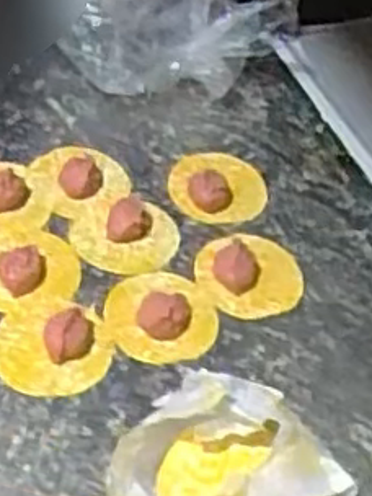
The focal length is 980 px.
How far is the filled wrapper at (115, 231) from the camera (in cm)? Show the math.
Endpoints: (67, 236), (180, 236)
Physical size ≈ 9.0 cm
Size in pixels = 180 - 67 = 113 px
Depth = focal length · physical size / size in pixels = 980 · 9.0 / 113 = 78.1 cm
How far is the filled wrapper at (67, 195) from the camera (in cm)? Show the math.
Endpoints: (48, 201), (121, 165)
Physical size ≈ 6.9 cm
Size in pixels = √((121 - 48)² + (201 - 165)²) = 81 px
Depth = focal length · physical size / size in pixels = 980 · 6.9 / 81 = 83.5 cm
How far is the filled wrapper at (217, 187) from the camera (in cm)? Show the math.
Endpoints: (166, 187), (268, 188)
Physical size ≈ 8.5 cm
Size in pixels = √((268 - 166)² + (188 - 187)²) = 102 px
Depth = focal length · physical size / size in pixels = 980 · 8.5 / 102 = 81.7 cm
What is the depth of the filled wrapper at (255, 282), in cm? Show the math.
Endpoints: (193, 276), (303, 276)
Physical size ≈ 8.5 cm
Size in pixels = 303 - 193 = 110 px
Depth = focal length · physical size / size in pixels = 980 · 8.5 / 110 = 75.7 cm
